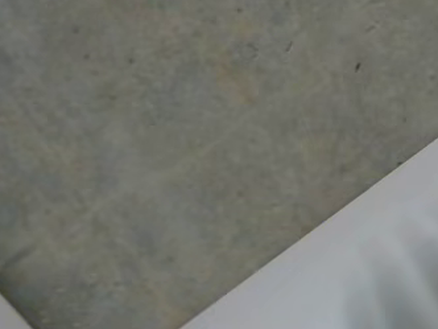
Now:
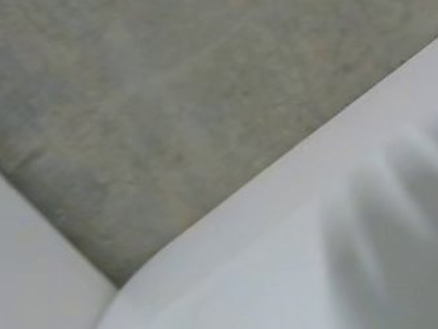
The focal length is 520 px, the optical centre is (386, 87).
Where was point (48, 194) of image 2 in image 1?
[32, 295]
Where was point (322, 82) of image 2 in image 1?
[318, 183]
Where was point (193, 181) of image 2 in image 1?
[183, 282]
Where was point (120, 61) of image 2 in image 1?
[117, 160]
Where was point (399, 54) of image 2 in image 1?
[396, 156]
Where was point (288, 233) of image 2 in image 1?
out of view
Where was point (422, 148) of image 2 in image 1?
[416, 285]
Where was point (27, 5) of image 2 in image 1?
[28, 105]
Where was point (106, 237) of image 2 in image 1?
out of view
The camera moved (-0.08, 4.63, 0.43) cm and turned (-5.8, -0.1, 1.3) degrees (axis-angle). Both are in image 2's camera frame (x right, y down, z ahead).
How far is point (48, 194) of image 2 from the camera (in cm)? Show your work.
Same point in image 1: (32, 295)
Lens distortion: too large to triangulate
Estimated depth ~ 46.0 cm
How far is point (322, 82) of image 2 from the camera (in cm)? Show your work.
Same point in image 1: (318, 183)
Lens distortion: small
Without the rotation = (318, 183) rotated by (5.8, 0.1, -1.3) degrees = (321, 131)
Shift in y = 131 - 82 = 49 px
Pixels from centre = 131 - 87 = 44 px
Depth = (focal length * move down - pixels from centre * move ahead) / shift = (520 * 4.63 - 44 * 0.43) / 49 = (2407.6 - 18.92) / 49 = 2388.68 / 49 = 48.7 cm
